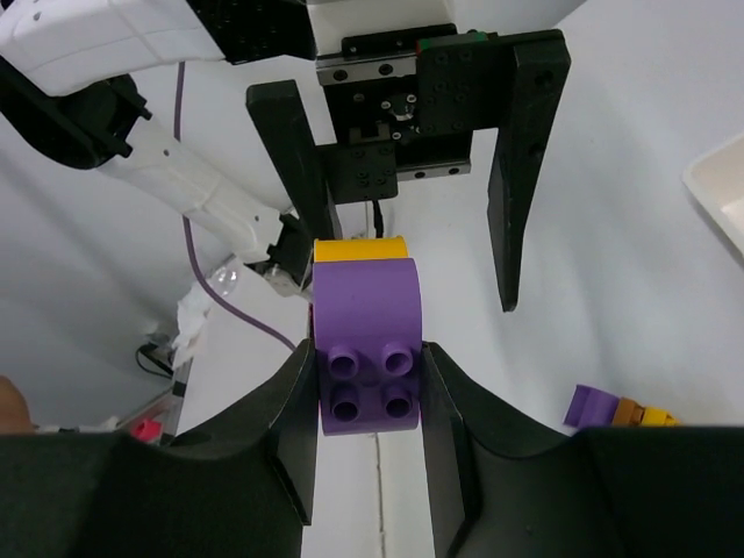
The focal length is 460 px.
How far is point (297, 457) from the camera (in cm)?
9.1
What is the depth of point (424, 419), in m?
0.130
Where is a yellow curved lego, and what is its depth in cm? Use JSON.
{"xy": [365, 249], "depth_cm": 15.6}
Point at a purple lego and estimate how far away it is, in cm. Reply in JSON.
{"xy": [367, 299], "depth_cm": 13.2}
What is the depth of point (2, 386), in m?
0.875
